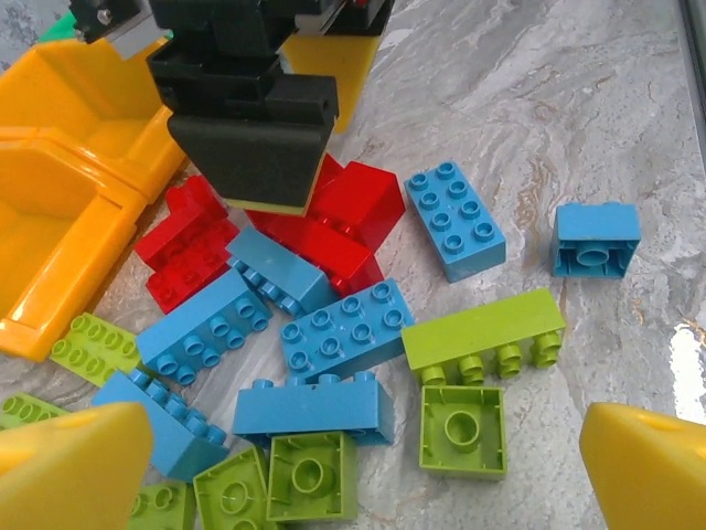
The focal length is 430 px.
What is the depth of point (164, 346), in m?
0.214
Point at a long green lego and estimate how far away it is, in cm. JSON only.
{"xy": [501, 336], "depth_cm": 17.2}
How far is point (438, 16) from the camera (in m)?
0.371
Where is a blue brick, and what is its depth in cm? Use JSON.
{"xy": [461, 229], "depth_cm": 22.1}
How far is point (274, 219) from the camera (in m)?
0.243
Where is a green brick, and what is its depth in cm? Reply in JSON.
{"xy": [312, 466], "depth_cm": 17.7}
